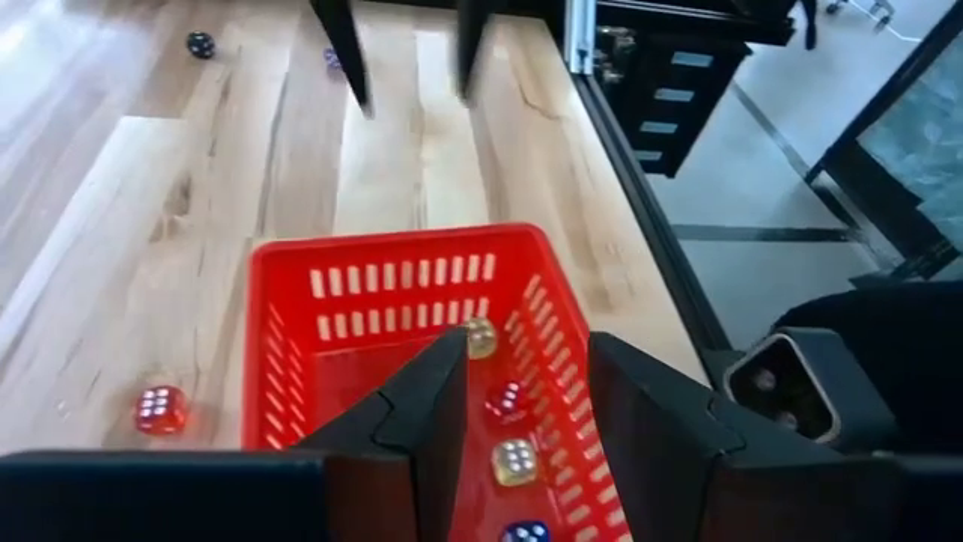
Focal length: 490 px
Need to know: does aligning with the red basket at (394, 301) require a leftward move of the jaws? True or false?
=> True
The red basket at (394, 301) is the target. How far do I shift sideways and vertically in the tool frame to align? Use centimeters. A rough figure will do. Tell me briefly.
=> It's 5 cm to the left and 3 cm down.
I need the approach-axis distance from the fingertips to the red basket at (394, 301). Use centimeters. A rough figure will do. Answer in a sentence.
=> Depth-wise, along the approach, the red basket at (394, 301) lies in front of the fingers by 10 cm.
